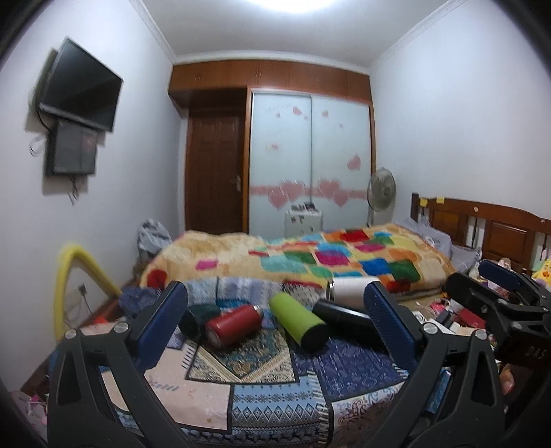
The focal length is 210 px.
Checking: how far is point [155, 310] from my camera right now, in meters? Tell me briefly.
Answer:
Somewhere near 0.08 metres.
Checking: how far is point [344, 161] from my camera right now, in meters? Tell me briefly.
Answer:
Somewhere near 2.31 metres.
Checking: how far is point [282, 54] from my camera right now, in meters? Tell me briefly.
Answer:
Somewhere near 2.00 metres.
